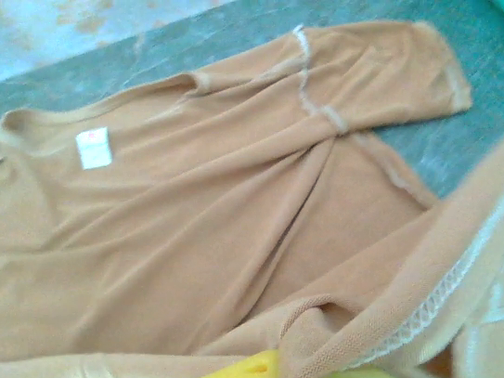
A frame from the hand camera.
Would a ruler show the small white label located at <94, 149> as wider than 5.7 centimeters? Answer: no
